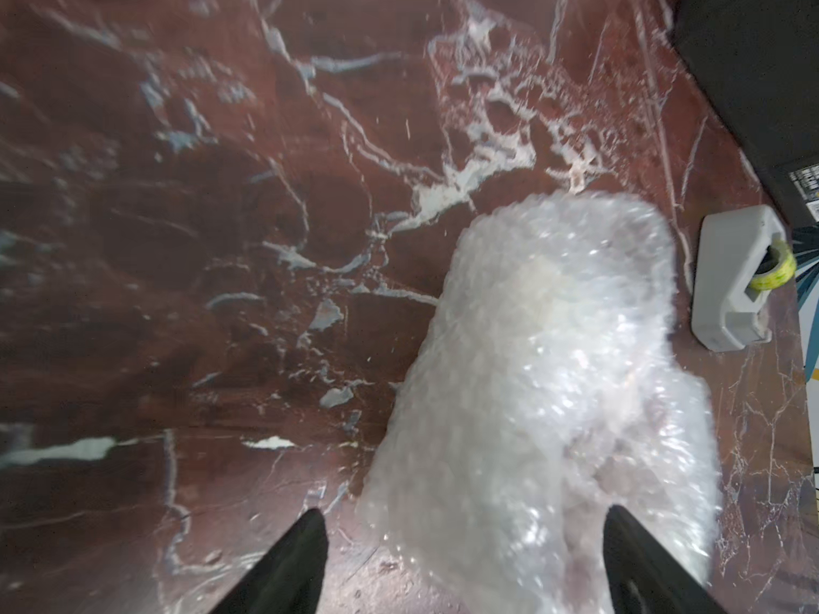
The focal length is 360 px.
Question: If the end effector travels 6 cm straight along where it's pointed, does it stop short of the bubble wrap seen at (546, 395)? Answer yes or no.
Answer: No.

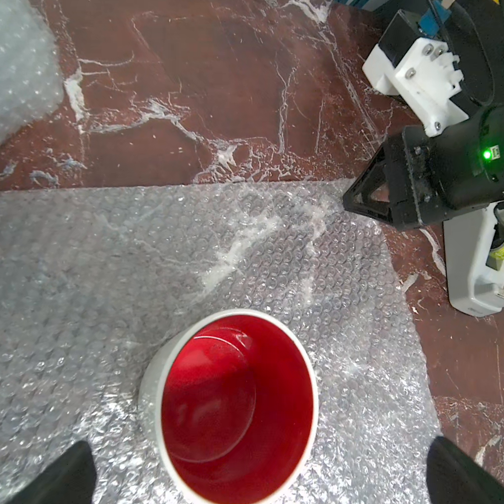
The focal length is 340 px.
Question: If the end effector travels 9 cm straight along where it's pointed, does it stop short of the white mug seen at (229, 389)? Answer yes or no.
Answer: Yes.

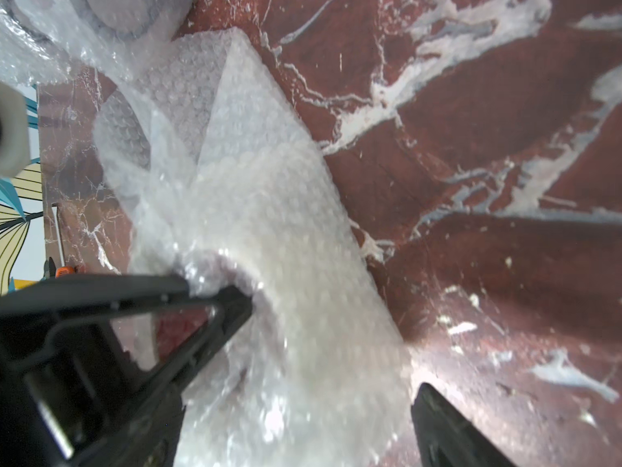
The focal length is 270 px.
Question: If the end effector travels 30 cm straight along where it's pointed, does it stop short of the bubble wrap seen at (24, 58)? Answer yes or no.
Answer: No.

